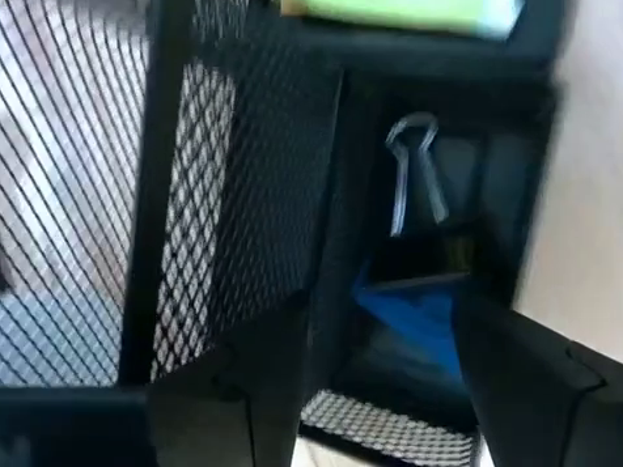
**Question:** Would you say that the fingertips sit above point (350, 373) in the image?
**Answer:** yes

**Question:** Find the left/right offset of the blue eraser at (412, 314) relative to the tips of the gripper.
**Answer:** right: 1.0 centimetres

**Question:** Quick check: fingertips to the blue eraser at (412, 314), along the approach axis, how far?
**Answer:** roughly 1.6 centimetres

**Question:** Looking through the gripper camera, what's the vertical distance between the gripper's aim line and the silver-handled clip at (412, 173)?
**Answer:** up: 2.8 centimetres

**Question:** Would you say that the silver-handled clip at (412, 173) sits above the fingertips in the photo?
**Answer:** yes

